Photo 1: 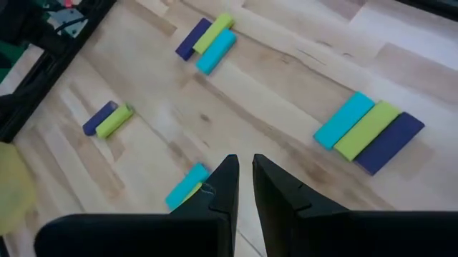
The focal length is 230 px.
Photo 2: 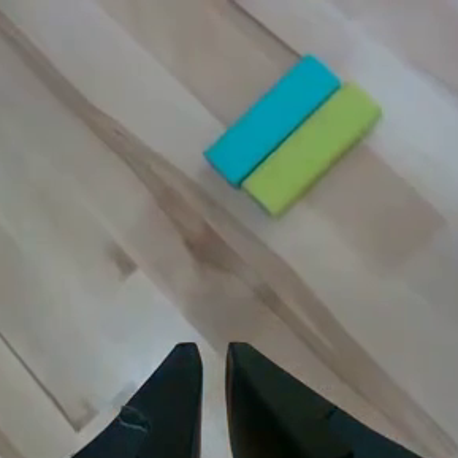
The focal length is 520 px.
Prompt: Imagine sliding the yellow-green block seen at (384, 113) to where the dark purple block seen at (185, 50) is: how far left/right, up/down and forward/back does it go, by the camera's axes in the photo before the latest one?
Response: Left: 0.246 meters, up: 0.111 meters, forward: 0.128 meters.

